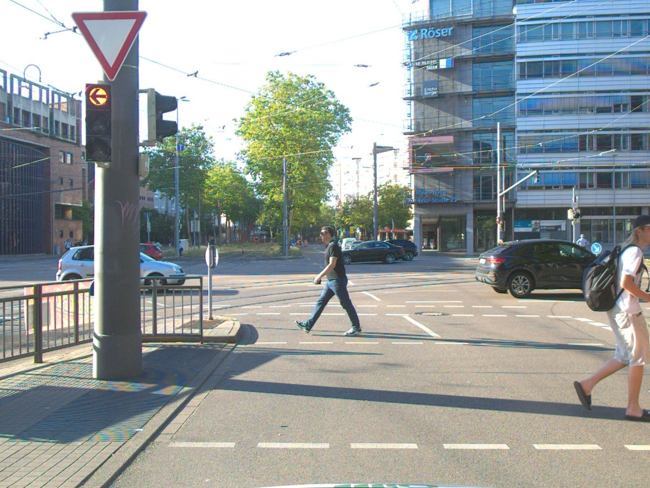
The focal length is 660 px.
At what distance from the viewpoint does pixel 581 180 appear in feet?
194

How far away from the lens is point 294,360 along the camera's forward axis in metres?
8.68

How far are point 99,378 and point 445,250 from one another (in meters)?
66.7

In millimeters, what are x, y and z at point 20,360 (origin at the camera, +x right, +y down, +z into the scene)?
(-3983, 1447, 8762)

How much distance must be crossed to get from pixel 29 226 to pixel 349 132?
37.4 meters

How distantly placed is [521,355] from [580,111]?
61345mm

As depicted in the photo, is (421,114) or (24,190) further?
(24,190)

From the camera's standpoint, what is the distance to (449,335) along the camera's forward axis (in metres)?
10.8

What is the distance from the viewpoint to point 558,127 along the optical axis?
59.0 metres

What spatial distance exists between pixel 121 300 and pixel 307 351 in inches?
115

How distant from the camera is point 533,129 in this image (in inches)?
2343

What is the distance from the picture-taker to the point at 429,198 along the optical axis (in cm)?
6379

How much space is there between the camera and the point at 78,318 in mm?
9263

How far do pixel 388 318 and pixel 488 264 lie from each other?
553 cm

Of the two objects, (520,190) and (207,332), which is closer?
(207,332)

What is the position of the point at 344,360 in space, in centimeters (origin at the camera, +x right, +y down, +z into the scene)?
(25, 145, 853)

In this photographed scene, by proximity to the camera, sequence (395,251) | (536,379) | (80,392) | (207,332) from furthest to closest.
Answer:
(395,251) → (207,332) → (536,379) → (80,392)

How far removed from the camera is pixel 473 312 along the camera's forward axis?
1431 cm

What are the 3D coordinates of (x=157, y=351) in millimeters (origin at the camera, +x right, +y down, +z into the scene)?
(-2329, 1427, 9242)

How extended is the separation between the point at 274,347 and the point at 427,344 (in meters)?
2.28

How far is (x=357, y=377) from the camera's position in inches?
298

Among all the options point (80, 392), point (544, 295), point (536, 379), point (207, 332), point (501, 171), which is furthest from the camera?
point (501, 171)

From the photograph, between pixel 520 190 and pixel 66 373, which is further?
pixel 520 190
